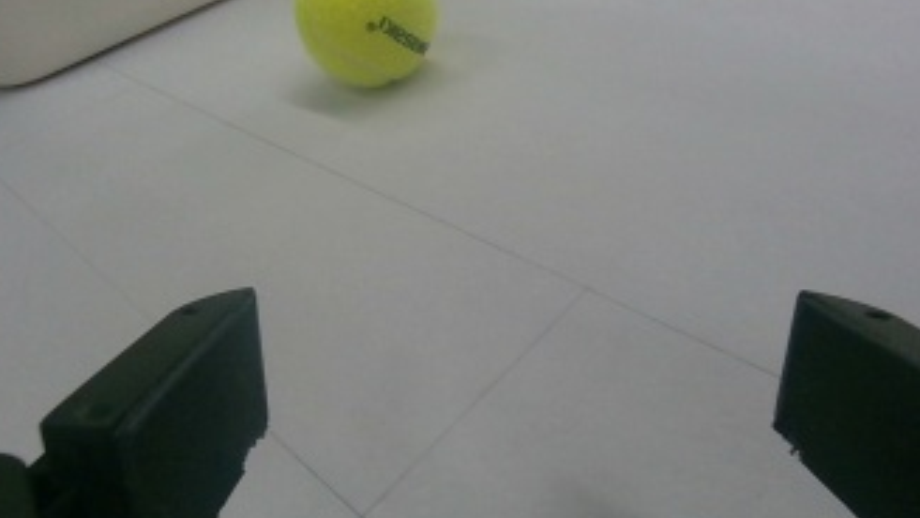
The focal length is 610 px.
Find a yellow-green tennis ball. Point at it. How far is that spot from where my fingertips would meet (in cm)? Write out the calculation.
Where the fingertips would meet: at (511, 325), depth ~ 11.2 cm
Yellow-green tennis ball: at (367, 15), depth ~ 26.4 cm
Ahead = object depth - fingertip depth = 26.4 - 11.2 = 15.2 cm
Right of the fingertips ~ -5.0 cm
Down from the fingertips ~ -12.5 cm
Total distance = sqrt(ahead**2 + right**2 + down**2) = sqrt(15.2**2 + (-5.0)**2 + (-12.5)**2) = 20.3 cm
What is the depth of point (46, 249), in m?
0.242
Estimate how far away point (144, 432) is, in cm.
6.3
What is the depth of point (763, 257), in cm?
18.7
